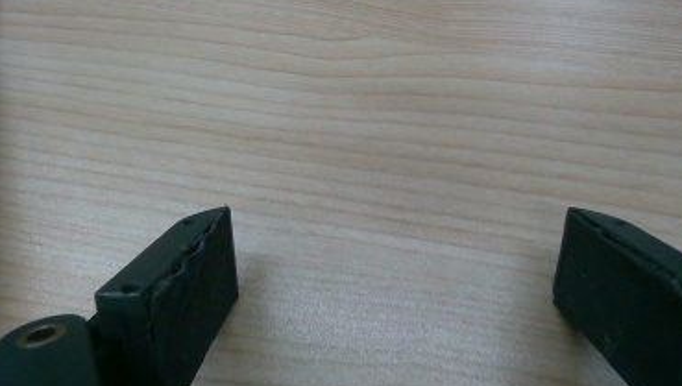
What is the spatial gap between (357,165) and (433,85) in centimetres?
4.2

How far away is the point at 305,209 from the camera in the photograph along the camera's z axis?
11.6 cm

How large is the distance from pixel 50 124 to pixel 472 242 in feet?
0.453

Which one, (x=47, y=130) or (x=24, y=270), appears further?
(x=47, y=130)

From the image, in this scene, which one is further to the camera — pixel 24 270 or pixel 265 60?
pixel 265 60

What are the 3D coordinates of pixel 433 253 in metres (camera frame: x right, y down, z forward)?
(0.025, 0.017, 0.108)

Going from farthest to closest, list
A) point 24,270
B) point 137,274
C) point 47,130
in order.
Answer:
point 47,130 → point 24,270 → point 137,274

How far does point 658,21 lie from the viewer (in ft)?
0.491

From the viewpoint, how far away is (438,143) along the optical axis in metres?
0.127

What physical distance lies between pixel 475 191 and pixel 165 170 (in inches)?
3.68

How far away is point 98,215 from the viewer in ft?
0.386

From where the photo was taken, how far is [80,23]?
0.527ft

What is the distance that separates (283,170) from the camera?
0.122 m

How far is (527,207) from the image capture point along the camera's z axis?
0.378 ft

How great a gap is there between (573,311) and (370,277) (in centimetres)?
4.8

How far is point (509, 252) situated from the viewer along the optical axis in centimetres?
10.8

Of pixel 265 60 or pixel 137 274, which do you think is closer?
pixel 137 274

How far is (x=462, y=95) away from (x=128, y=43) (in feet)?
0.405

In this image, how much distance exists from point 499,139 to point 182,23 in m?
0.125

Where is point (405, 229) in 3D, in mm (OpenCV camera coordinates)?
(18, 10, 112)

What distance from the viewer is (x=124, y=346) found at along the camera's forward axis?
5.9cm

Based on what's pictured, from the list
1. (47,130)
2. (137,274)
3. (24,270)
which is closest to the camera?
(137,274)

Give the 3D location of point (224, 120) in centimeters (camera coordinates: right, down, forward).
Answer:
(-3.8, -2.3, 13.3)
